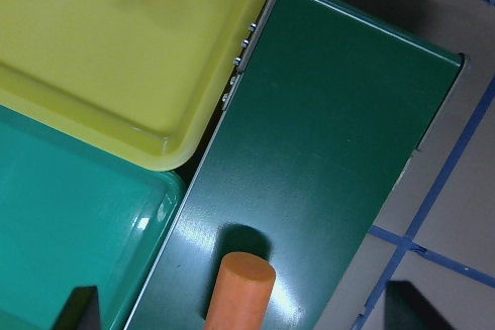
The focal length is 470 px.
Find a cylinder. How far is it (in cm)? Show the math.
Location: (245, 277)
Edges: (210, 302), (262, 316)
Apparent span = √((262 - 210)² + (316 - 302)²) = 54 px
Actual span ≈ 4.5 cm
Depth = focal length · actual span / apparent span = 470 · 4.5 / 54 = 39.2 cm
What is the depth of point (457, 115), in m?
0.44
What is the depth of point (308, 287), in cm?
40.7
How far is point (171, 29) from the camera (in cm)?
43.3
